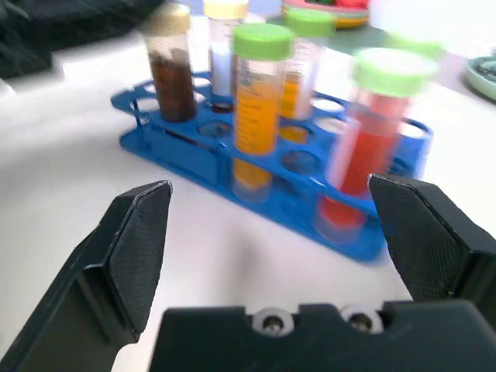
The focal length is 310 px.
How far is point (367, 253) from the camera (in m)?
0.191
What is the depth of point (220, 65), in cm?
25.4
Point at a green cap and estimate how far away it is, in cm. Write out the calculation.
Location: (262, 42)
Endpoints: (233, 41), (292, 41)
Size in the image = 292 - 233 = 59 px
Real size ≈ 3.3 cm
Depth = focal length × real size / size in the image = 310 × 3.3 / 59 = 17.3 cm
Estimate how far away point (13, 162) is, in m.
0.255
